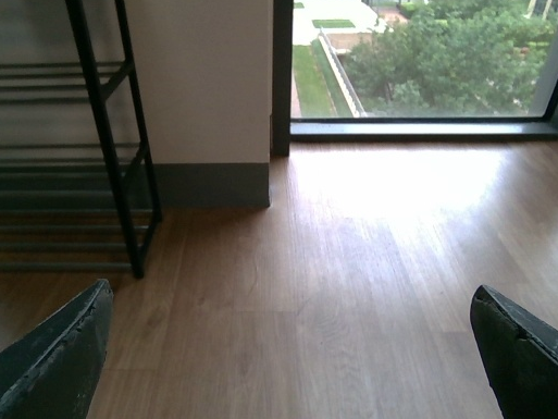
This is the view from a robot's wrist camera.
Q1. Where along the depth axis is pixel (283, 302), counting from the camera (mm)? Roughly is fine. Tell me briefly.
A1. Close to 805 millimeters.

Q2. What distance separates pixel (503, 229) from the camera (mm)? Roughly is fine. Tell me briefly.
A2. That's 998 millimeters.

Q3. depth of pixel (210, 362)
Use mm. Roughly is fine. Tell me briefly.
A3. 701 millimeters or so.

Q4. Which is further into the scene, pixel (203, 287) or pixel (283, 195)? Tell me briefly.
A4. Pixel (283, 195) lies farther out.

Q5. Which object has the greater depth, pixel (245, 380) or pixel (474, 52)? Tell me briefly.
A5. Pixel (474, 52) is deeper.

